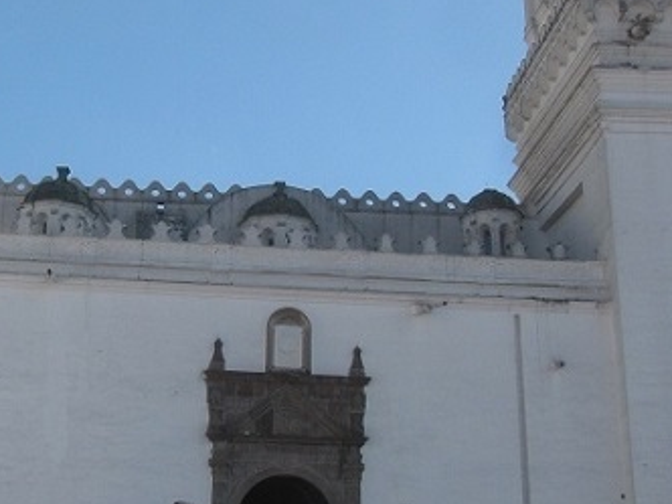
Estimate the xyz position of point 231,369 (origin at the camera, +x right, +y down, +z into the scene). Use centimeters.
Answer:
(-149, 167, 1915)

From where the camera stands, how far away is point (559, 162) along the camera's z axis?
22.8 meters

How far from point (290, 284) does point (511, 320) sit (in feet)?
10.7

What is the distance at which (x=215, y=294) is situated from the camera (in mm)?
19535

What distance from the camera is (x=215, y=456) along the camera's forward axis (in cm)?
1864

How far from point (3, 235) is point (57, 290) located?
47.2 inches

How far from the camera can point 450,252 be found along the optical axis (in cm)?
2380

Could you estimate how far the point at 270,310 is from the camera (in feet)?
64.5

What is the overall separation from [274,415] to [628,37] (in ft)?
26.7

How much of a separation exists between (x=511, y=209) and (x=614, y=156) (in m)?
2.97

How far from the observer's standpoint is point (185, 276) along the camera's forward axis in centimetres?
1949

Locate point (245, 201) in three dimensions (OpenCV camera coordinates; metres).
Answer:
(-1.61, -0.90, 23.84)

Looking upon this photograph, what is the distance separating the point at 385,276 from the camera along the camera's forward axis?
20080 millimetres

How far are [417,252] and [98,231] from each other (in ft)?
17.7

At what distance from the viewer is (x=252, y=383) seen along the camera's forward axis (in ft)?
62.6

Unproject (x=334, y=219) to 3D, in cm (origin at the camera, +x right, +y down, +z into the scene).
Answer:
(-3, -58, 2389)

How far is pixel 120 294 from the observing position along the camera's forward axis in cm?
1925

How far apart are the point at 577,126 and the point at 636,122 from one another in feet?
3.84
